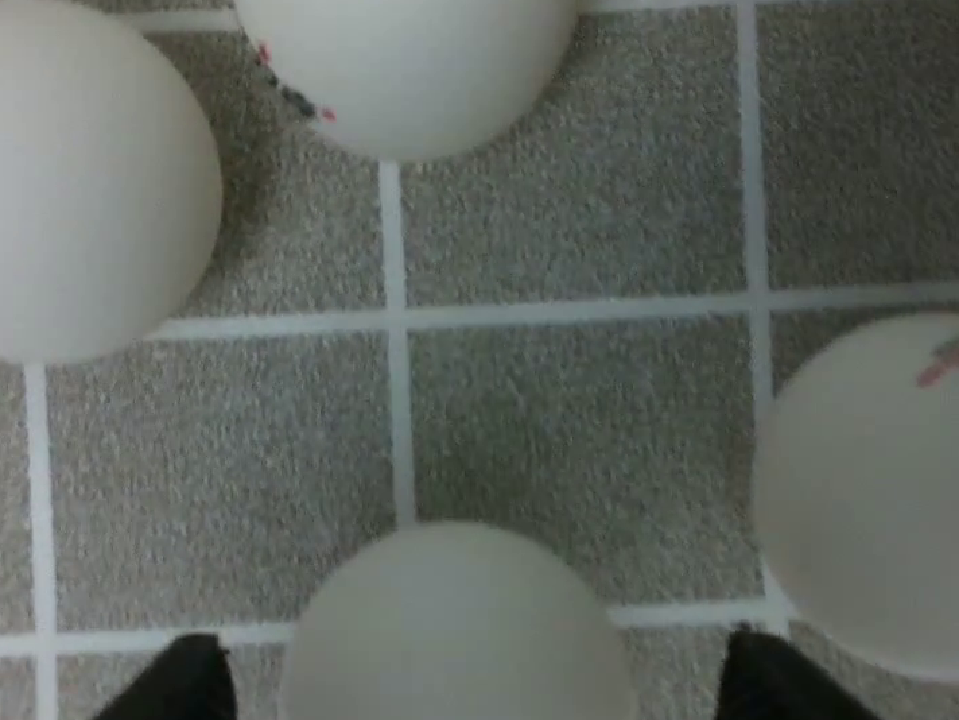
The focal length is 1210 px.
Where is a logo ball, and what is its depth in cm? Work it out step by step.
Location: (944, 496)
Edges: (942, 312), (942, 682)
Span in pixels = 682 - 312 = 370 px
Physical span: about 3.9 cm
Distance from the camera = focal length * physical span / span in pixels = 1210 * 3.9 / 370 = 12.8 cm
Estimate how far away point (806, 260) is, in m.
0.160
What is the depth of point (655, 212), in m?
0.160
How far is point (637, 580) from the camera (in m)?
0.158
